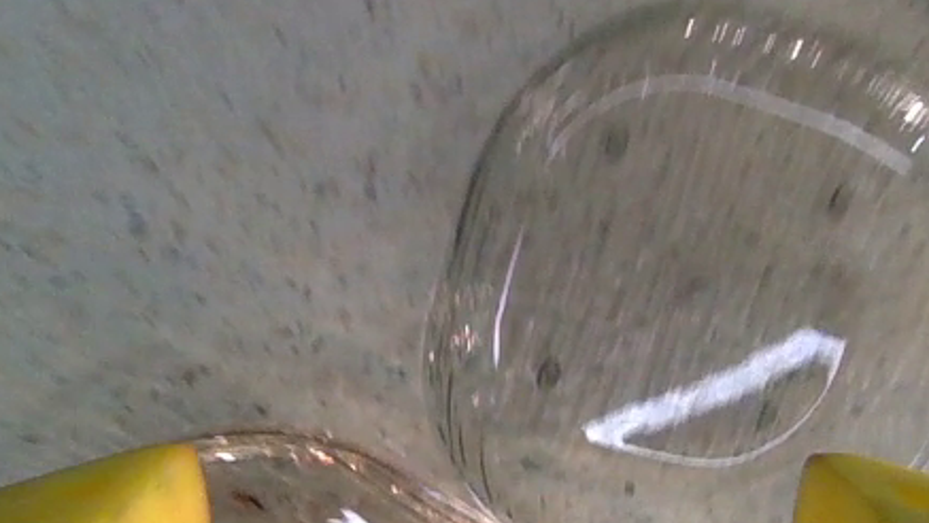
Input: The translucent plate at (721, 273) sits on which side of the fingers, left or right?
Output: Right
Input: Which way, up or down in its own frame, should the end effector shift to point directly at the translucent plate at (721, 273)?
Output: Down
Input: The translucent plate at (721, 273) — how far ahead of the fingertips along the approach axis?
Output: 12.0cm
